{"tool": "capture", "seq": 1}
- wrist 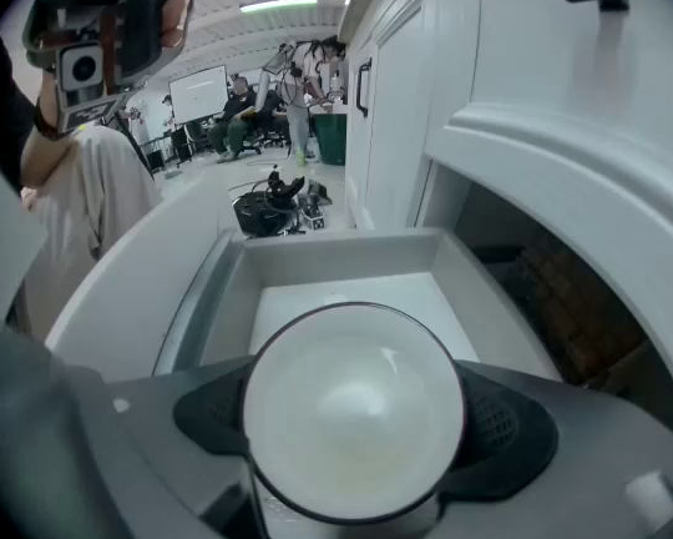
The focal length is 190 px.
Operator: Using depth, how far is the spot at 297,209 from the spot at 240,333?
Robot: Approximately 823 millimeters.
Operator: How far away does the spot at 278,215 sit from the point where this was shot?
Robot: 844 millimeters from the camera.
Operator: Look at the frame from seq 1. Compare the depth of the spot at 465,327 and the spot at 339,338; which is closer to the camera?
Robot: The spot at 339,338, by the look of it.
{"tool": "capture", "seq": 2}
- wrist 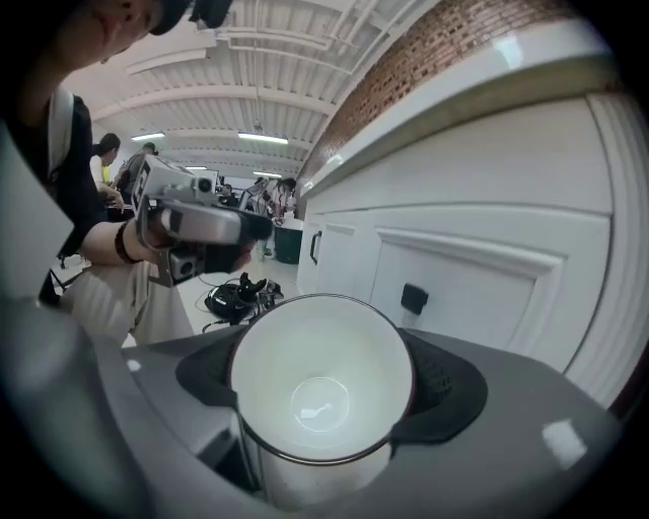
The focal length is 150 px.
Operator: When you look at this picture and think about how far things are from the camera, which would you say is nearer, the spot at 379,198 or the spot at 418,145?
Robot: The nearer one is the spot at 418,145.
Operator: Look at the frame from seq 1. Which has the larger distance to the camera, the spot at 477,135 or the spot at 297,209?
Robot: The spot at 297,209 is further away.
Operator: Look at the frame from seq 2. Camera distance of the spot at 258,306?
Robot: 929 millimeters from the camera.
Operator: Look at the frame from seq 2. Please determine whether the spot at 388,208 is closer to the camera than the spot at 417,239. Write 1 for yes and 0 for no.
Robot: 0
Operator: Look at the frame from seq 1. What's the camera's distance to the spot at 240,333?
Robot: 174 millimeters from the camera.
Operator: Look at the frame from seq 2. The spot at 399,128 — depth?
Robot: Around 153 millimeters.
